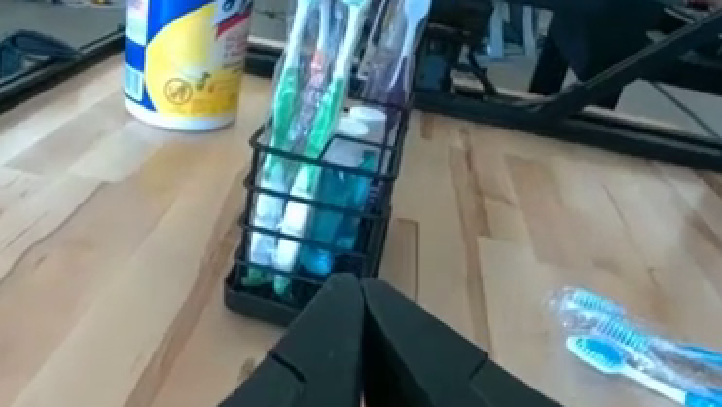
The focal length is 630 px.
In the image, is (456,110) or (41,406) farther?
(456,110)

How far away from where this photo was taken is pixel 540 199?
1.890 ft

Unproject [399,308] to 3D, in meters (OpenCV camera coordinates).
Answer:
(0.005, 0.015, 0.092)

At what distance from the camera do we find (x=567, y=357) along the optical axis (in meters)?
0.380

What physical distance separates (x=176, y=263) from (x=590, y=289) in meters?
0.283

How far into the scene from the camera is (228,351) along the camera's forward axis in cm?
32.6

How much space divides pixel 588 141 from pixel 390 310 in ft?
2.309

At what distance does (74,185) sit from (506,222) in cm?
33.5

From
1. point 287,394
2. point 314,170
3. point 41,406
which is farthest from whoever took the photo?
point 314,170

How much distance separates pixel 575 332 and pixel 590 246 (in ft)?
0.416

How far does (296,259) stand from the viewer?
0.352 meters

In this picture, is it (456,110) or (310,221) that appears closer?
(310,221)

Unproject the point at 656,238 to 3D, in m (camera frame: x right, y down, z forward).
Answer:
(0.245, 0.029, 0.551)

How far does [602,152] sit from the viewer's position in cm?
72.9

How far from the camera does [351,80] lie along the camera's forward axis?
0.346 metres

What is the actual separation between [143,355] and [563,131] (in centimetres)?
57.5

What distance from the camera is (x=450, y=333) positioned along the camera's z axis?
0.084 meters

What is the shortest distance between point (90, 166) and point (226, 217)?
12.2cm

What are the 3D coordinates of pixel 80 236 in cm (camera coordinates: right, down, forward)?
(-17.8, 2.1, 38.6)

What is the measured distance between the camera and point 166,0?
1.649 feet

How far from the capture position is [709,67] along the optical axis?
2.453 feet

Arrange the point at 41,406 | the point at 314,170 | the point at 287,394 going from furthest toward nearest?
the point at 314,170 → the point at 41,406 → the point at 287,394
